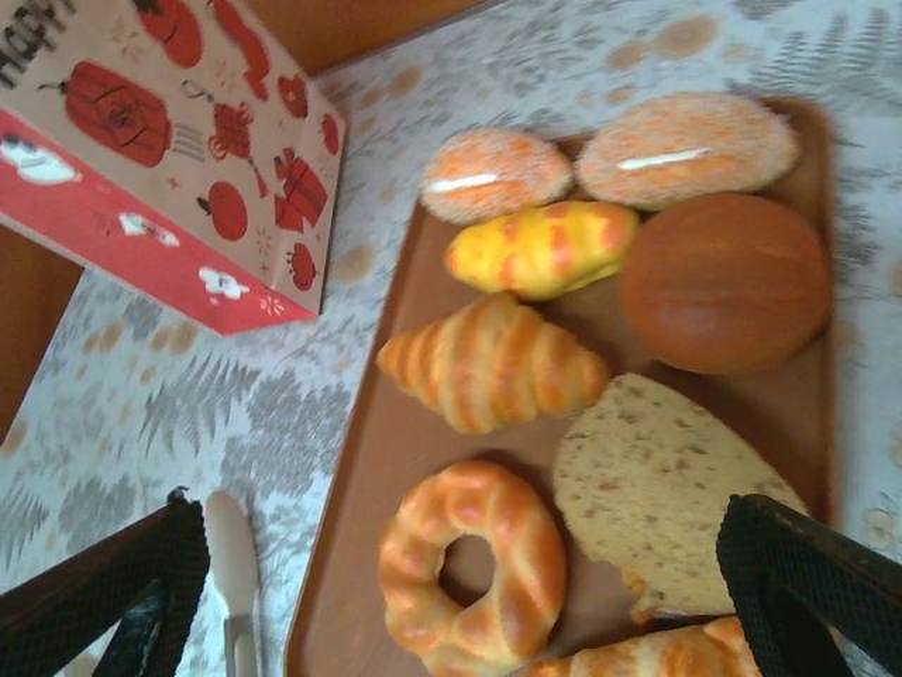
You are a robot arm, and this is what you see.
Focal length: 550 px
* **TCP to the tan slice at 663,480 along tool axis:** 4.7 inches
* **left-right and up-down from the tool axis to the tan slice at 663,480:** 3.6 inches to the right / 3.6 inches down
